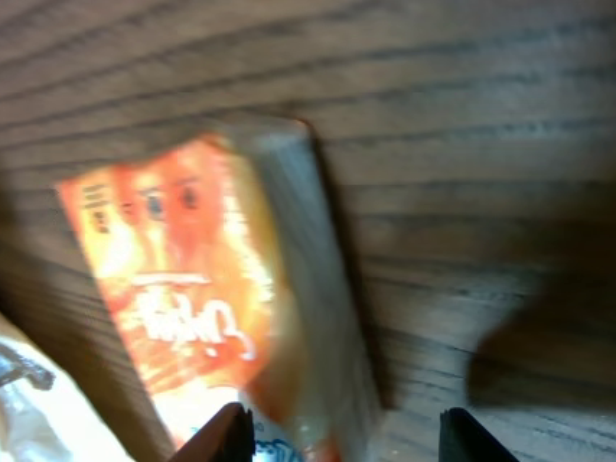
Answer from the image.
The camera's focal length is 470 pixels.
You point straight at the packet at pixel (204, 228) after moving 0.026 meters left and 0.043 meters up.
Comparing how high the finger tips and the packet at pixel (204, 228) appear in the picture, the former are lower.
